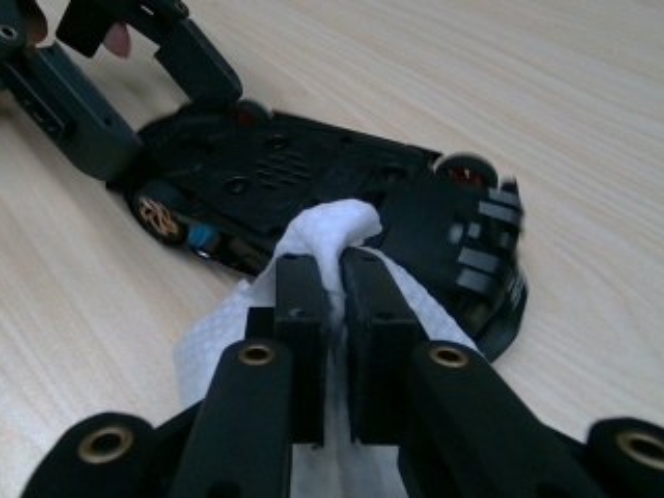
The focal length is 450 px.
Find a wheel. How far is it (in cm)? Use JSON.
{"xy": [152, 202], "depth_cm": 16.2}
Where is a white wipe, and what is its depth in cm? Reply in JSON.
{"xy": [345, 469], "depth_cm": 8.3}
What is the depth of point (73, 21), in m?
0.203
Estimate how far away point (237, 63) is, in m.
0.258
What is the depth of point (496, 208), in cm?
12.5
